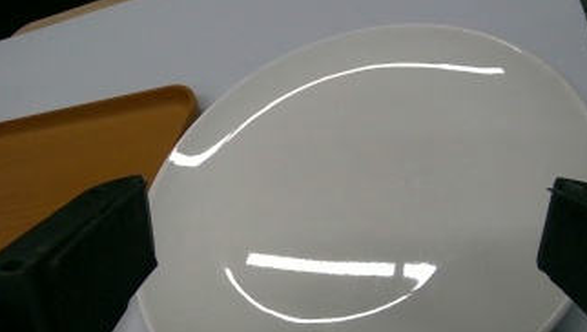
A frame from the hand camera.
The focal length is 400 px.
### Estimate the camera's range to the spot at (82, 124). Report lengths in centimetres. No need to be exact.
33 cm

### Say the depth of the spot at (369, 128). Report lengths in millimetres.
204 mm

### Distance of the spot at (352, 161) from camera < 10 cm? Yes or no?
no

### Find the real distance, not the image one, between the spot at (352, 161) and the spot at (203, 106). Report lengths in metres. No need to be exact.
0.14 m

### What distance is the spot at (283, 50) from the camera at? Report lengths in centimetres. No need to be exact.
29 cm

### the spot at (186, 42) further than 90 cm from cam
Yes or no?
no

